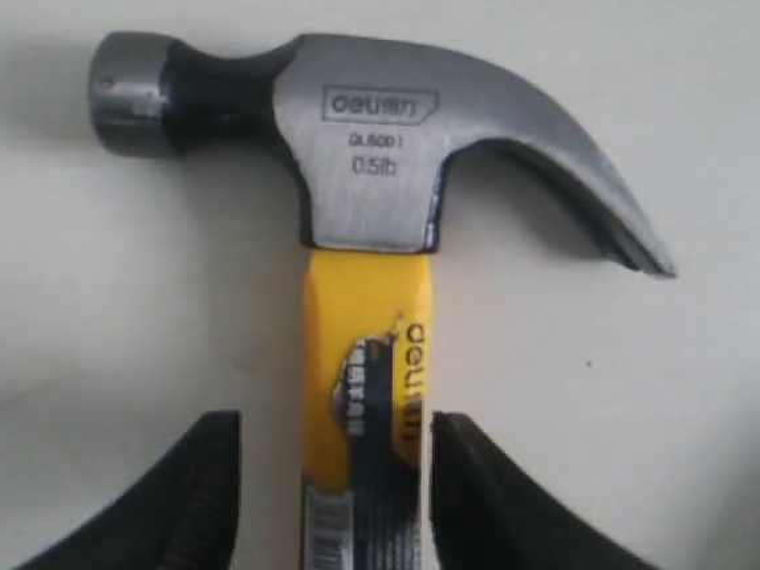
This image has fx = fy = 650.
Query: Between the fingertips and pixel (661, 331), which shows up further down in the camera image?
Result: The fingertips.
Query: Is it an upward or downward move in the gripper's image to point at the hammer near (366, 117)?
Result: Up.
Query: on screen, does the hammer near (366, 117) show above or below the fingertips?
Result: Above.
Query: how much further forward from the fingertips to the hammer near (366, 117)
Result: 0.017 meters.
